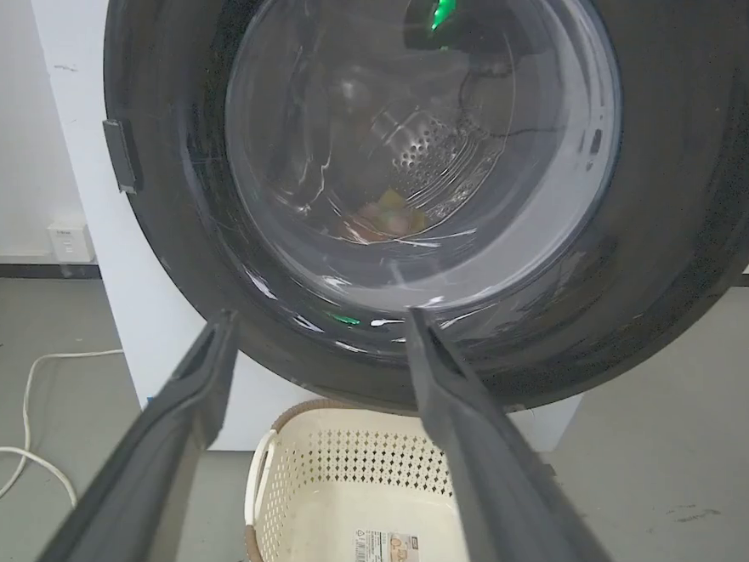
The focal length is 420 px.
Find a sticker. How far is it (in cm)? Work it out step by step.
Pixel: (388, 549)
Edges: (355, 552), (419, 557)
Size in pixels = sqrt((419 - 355)^2 + (557 - 552)^2) = 64 px
Real size ≈ 8.2 cm
Depth = focal length * real size / size in pixels = 420 * 8.2 / 64 = 53.8 cm
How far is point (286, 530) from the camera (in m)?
0.537
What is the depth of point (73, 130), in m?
0.371
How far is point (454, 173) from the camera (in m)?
0.436
